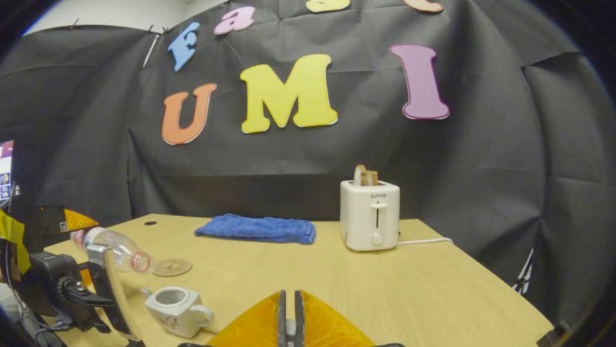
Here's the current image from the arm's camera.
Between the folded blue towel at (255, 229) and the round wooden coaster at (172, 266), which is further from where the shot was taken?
folded blue towel
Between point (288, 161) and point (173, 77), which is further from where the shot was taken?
point (173, 77)
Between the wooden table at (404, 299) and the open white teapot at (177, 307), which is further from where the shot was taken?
wooden table
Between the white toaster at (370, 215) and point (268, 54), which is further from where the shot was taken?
point (268, 54)
